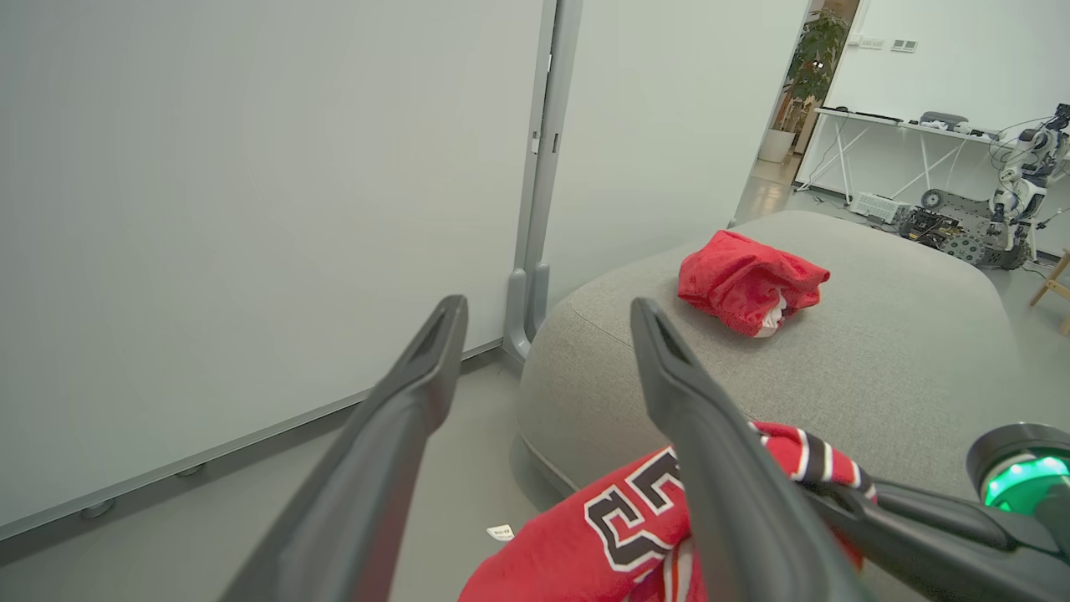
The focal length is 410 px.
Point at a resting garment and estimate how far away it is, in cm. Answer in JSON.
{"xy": [744, 280], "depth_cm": 41.7}
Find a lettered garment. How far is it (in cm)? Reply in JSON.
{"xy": [619, 519], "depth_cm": 15.3}
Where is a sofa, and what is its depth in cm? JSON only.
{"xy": [878, 351], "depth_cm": 44.9}
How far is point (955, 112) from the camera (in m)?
2.72
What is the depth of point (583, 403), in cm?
48.5
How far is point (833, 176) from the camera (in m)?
3.50
